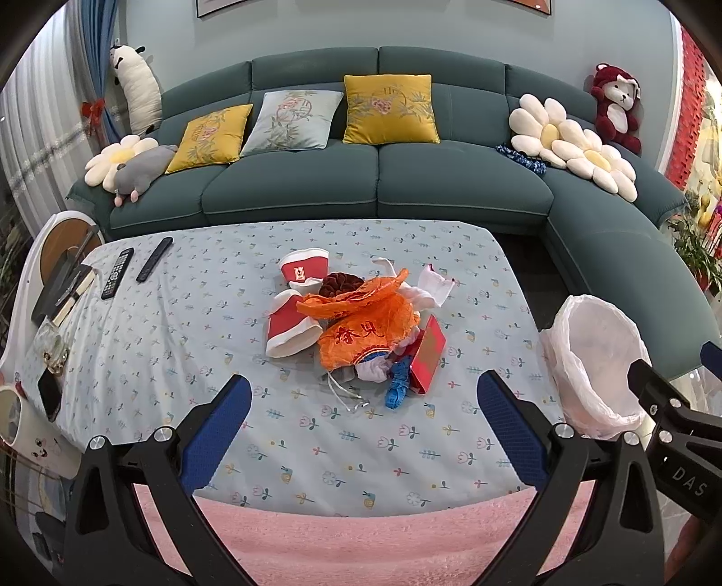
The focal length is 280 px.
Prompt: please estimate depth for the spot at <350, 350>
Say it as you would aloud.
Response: Three hundred twenty millimetres

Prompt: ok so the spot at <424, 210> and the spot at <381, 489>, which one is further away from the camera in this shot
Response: The spot at <424, 210>

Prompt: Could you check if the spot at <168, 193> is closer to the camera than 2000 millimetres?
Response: Yep

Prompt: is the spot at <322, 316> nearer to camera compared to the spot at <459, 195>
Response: Yep

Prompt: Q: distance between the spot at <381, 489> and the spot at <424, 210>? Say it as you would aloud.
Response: Eight hundred sixty-six millimetres

